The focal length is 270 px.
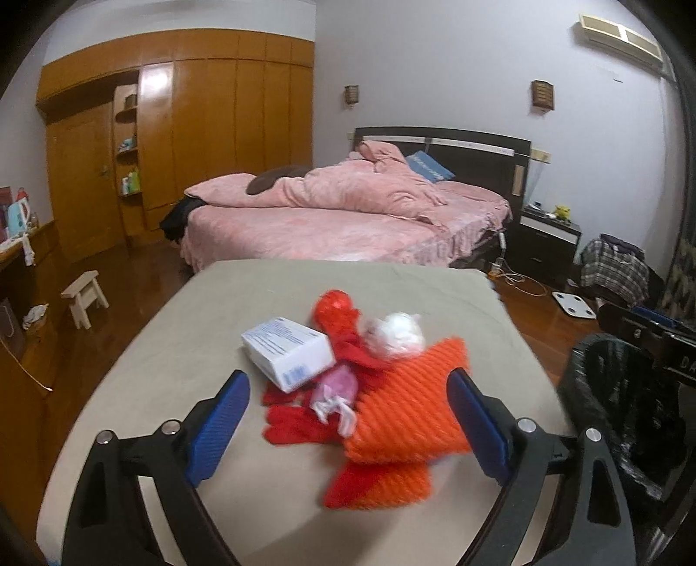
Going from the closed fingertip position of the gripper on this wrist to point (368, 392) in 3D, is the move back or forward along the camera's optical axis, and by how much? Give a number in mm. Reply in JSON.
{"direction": "forward", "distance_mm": 72}

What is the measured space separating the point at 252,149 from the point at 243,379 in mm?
3411

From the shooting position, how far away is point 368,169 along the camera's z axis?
1.481 metres

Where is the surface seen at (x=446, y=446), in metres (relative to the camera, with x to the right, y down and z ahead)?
(0.063, 0.096, 0.145)

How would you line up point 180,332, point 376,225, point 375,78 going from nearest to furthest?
point 180,332
point 376,225
point 375,78

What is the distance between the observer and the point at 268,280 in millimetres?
464

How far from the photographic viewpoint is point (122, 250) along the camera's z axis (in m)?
2.230

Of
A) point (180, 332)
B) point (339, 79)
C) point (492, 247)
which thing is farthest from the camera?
point (339, 79)

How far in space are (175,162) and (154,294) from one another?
168.4 cm

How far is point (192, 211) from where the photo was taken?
1.358m

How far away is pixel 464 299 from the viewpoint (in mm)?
416

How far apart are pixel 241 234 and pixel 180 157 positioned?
2.337 meters

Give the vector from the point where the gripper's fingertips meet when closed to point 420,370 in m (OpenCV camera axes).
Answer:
(0.062, 0.028, 0.086)

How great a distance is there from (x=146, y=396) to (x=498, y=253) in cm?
192.5

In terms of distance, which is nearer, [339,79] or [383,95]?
[383,95]

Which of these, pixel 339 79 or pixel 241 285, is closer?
pixel 241 285

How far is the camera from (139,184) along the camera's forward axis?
6.657 ft

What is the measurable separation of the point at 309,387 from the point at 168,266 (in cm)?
216.3

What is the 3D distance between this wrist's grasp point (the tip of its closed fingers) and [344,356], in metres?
0.099

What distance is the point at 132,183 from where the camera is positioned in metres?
1.973

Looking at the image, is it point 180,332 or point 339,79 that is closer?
point 180,332

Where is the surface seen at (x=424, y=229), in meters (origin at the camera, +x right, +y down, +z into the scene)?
(0.295, -0.262, 0.984)

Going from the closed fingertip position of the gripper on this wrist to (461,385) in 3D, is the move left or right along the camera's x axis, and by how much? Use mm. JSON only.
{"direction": "right", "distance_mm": 46}

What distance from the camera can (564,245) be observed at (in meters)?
1.363

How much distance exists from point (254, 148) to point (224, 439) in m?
3.455

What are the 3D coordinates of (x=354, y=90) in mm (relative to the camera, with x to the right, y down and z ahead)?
(76, -2412, 2434)

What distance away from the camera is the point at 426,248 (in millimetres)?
956
